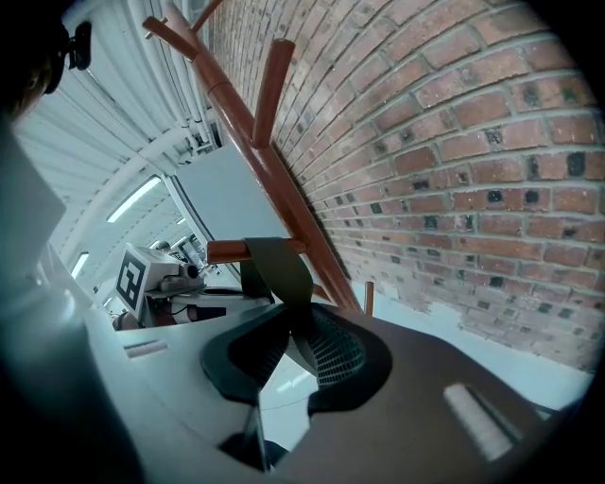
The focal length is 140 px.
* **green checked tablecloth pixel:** Not in frame
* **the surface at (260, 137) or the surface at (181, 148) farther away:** The surface at (181, 148)
